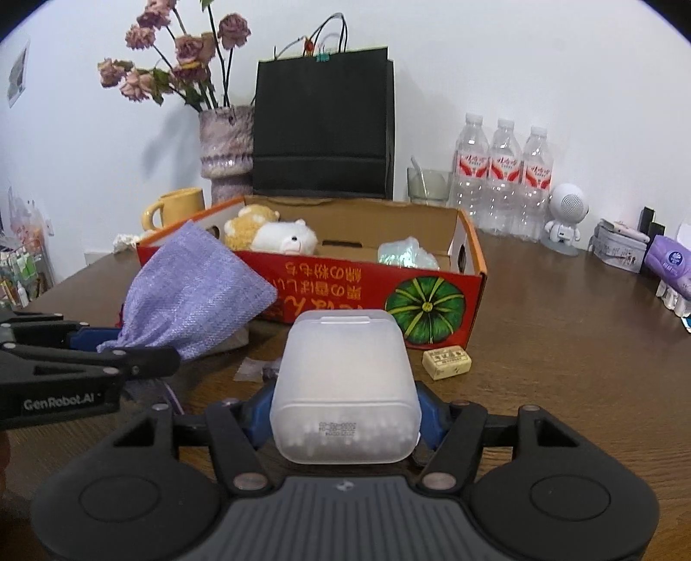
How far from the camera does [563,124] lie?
44.1 centimetres

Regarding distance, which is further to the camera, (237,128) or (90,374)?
(237,128)

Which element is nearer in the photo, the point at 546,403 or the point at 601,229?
the point at 546,403

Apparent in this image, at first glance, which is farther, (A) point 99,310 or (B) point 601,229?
(B) point 601,229

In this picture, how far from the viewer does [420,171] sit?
0.57 metres

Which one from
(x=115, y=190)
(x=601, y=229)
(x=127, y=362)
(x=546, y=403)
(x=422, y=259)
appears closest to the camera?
(x=127, y=362)

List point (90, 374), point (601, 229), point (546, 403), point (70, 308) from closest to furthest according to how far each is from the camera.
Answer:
point (90, 374) < point (546, 403) < point (70, 308) < point (601, 229)

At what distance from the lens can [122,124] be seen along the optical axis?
68.9 cm

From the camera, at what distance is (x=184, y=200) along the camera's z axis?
528 millimetres

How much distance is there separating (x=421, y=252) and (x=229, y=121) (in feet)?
1.59

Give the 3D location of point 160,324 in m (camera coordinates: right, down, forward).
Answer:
(-0.118, 0.009, 0.178)

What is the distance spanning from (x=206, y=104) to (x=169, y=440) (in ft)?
2.31

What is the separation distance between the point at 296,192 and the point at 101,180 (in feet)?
2.75

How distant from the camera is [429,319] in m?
0.23

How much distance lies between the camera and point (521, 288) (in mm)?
360

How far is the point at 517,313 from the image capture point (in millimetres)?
307

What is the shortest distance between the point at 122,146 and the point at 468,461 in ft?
3.71

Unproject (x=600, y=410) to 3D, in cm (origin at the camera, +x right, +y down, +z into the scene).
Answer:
(19.6, 7.7, 18.2)

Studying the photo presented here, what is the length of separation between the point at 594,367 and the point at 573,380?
1.53 inches

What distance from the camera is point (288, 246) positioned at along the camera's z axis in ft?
1.22

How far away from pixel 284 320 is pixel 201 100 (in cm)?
55.9

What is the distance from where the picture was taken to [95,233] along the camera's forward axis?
0.93 meters

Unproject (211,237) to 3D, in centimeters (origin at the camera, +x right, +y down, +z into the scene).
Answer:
(-10.3, -5.6, 22.5)
